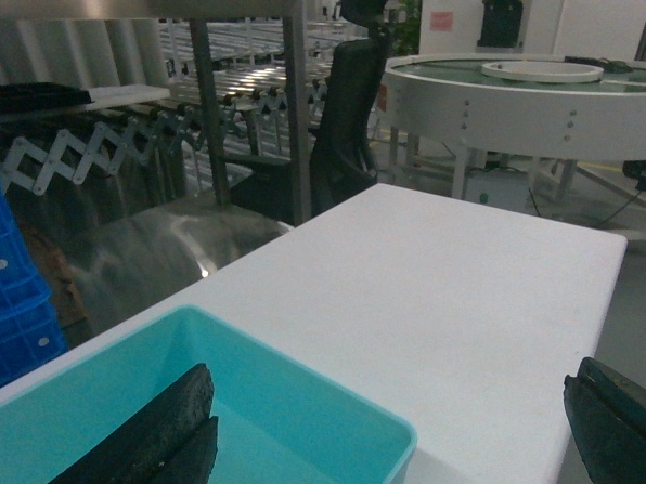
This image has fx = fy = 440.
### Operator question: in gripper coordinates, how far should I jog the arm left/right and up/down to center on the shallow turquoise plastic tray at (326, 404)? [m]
The alignment correction needed for the shallow turquoise plastic tray at (326, 404) in the end effector's frame is 0.030 m left and 0.165 m down.

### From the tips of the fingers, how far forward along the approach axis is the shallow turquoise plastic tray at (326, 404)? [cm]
Roughly 14.1 cm ahead of the tips.

